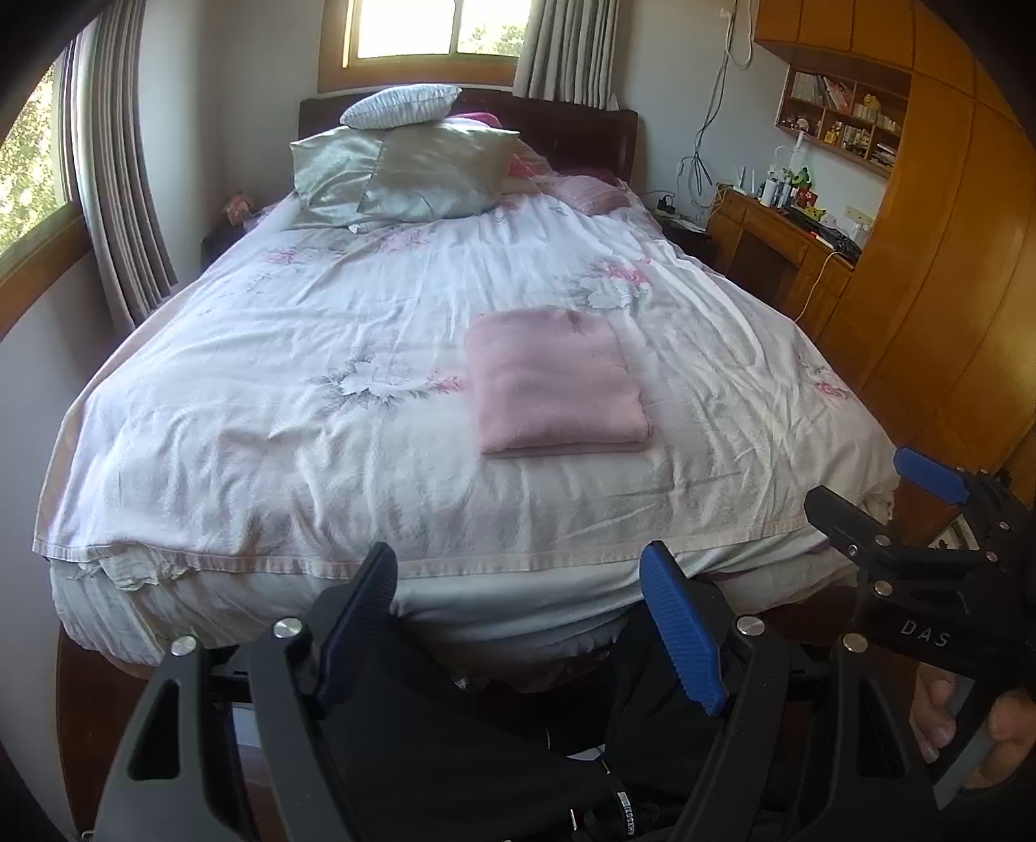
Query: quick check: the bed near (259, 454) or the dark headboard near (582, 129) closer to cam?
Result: The bed
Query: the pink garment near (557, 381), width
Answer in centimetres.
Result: ~22.2cm
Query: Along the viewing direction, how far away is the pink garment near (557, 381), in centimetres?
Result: ~50.8cm
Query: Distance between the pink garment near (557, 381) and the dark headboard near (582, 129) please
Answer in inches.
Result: ~77.9in
